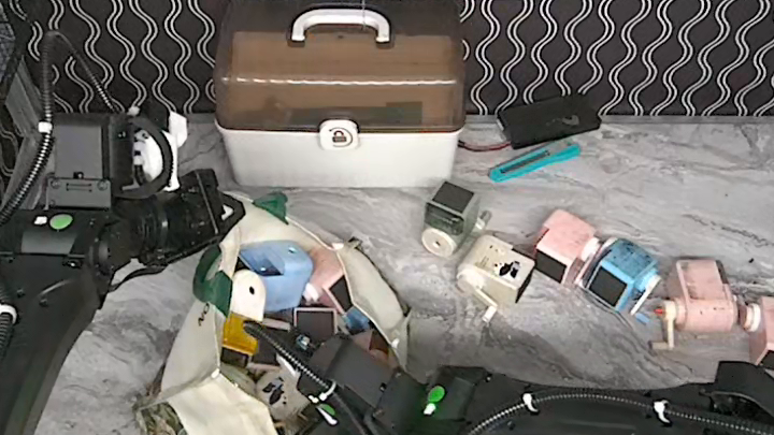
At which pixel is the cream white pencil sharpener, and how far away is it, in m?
(491, 271), 1.003 m
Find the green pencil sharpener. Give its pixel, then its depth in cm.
(450, 212), 101.5 cm
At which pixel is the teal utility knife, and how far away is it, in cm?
(525, 162), 116.6 cm
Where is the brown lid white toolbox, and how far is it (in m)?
(332, 92), 1.092 m
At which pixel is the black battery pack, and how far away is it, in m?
(538, 122), 1.201 m
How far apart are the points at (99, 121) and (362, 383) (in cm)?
29.5
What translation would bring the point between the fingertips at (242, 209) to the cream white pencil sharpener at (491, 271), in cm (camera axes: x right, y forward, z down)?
28.3, 17.6, 7.8
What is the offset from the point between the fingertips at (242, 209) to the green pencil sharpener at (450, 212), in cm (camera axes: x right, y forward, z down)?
23.3, 18.8, 0.4
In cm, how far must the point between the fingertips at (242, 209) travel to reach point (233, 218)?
2.8
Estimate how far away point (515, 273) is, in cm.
100.1
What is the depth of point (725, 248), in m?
1.083
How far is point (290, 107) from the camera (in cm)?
109.8
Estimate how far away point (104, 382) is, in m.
0.961
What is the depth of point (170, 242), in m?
0.713
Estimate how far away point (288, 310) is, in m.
0.915
